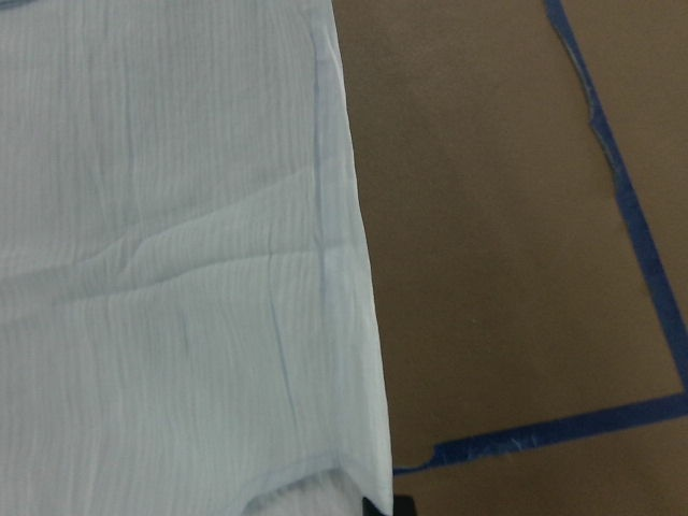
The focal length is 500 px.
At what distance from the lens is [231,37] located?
0.295m

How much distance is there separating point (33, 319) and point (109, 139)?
10.8cm

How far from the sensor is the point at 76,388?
0.250 m

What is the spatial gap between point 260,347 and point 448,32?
20.1 centimetres

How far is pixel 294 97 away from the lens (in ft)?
0.916

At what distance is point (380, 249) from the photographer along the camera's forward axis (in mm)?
252

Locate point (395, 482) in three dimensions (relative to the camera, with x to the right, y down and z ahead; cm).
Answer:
(2.2, 10.1, 22.3)

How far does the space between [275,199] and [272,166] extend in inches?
0.78

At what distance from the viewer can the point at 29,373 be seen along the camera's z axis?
254 millimetres

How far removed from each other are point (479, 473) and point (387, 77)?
0.207m

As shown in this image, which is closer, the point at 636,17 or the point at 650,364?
the point at 650,364

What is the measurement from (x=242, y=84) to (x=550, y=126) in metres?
0.171

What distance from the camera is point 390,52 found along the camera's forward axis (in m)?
0.281

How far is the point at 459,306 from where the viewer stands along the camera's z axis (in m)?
0.240

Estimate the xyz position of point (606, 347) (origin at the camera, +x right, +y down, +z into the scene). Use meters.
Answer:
(0.120, 0.042, 0.227)

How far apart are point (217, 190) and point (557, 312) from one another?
0.184 m

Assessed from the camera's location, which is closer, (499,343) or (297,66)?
(499,343)

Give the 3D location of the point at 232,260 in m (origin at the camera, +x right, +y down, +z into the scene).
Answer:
(-0.058, 0.002, 0.258)

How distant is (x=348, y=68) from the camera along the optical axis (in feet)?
0.923

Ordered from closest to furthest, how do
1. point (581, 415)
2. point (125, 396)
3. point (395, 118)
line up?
point (581, 415) < point (125, 396) < point (395, 118)

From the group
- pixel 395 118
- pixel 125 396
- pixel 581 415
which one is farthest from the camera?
pixel 395 118

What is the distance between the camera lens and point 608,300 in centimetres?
23.3
